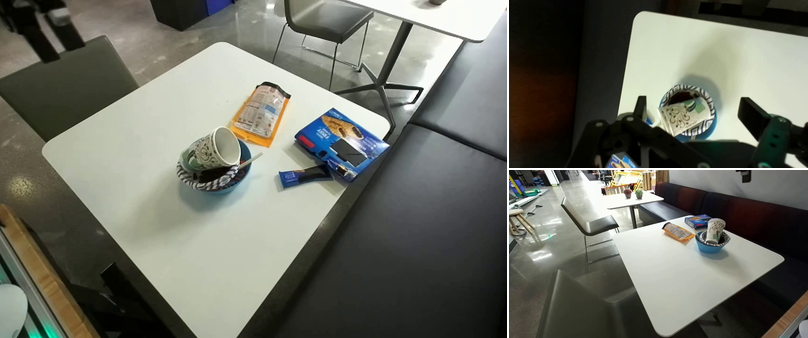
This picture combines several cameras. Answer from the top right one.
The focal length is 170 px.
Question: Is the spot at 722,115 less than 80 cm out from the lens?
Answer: yes

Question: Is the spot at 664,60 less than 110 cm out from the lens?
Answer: yes

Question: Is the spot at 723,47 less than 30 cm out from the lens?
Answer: no

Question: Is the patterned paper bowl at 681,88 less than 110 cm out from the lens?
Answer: yes

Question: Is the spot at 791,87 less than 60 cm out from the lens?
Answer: yes

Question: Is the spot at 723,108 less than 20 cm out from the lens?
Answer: no

